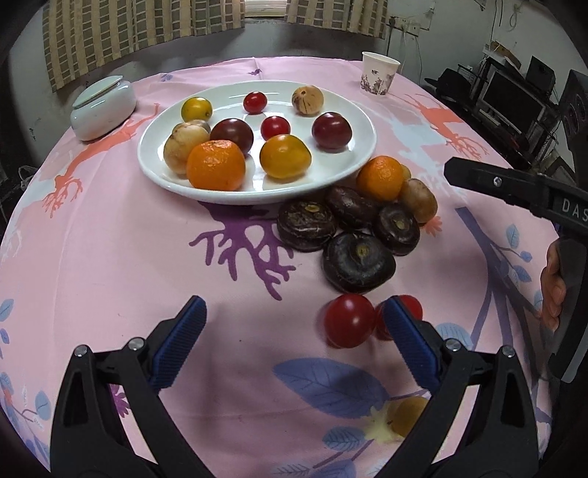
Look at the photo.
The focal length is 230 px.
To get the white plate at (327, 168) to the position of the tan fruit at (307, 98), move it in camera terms 1.5 cm left, 10.7 cm up and 4.2 cm forward.
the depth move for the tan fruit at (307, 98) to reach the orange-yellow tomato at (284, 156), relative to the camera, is closer
